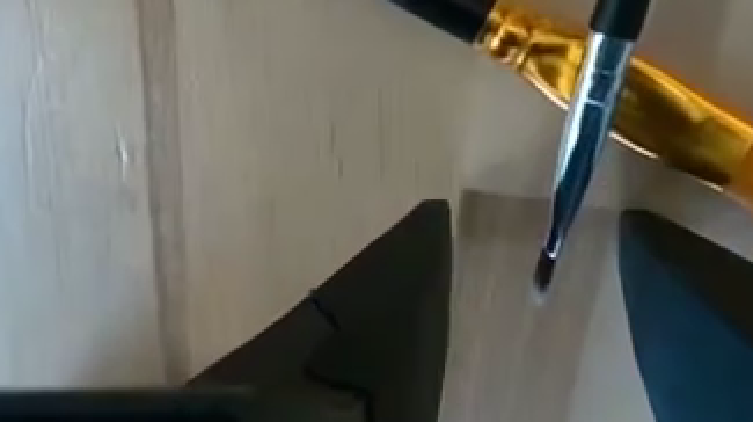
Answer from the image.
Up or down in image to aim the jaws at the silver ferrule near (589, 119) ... up
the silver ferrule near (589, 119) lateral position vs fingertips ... 5 mm to the right
